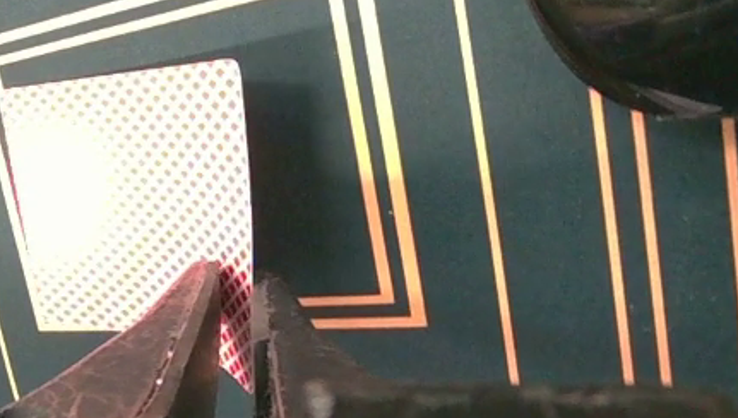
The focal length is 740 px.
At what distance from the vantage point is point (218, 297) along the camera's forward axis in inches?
5.54

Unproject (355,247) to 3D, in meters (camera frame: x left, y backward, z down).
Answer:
(0.003, -0.154, 0.008)

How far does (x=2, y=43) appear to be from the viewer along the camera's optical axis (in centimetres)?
17.0

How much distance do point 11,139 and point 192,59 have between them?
5.0 cm

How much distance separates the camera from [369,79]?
0.471 ft

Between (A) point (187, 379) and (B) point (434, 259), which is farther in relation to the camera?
(B) point (434, 259)

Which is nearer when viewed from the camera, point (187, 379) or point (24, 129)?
point (187, 379)

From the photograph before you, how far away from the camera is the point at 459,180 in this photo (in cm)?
14.3

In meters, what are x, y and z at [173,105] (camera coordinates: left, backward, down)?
(0.039, -0.143, -0.021)

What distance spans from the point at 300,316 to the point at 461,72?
5.5 centimetres

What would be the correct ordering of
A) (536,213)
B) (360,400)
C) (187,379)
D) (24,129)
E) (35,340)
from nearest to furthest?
(360,400) → (187,379) → (536,213) → (24,129) → (35,340)

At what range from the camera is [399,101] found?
0.143 meters

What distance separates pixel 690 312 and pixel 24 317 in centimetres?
15.9

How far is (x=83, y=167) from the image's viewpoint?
6.21 inches

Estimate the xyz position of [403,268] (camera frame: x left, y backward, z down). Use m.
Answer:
(-0.006, -0.152, 0.012)

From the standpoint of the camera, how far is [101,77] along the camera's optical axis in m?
0.149

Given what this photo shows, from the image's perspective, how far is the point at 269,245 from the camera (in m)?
0.160

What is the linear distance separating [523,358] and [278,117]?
2.68 inches

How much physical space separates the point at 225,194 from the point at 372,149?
0.030m

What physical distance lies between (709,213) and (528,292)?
0.033 meters

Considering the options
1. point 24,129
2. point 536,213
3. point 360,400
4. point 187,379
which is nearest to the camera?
point 360,400

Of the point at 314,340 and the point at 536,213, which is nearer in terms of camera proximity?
the point at 314,340

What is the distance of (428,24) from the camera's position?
13.8 centimetres
